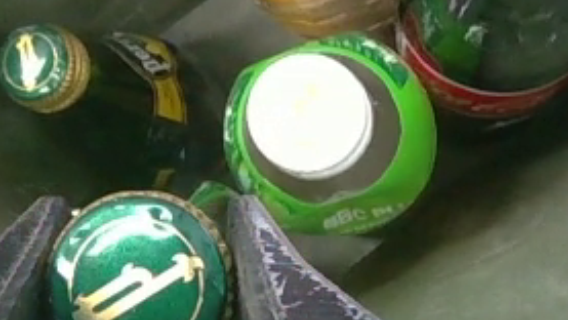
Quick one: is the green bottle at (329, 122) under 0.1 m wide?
Yes
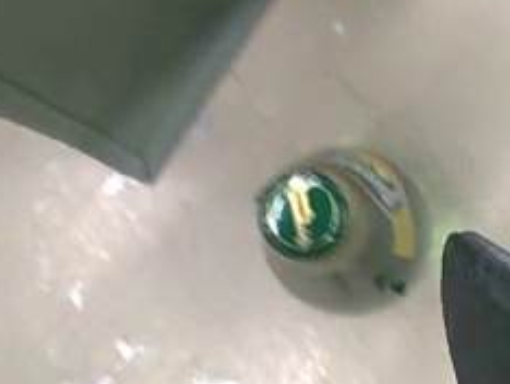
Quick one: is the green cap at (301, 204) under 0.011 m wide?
No
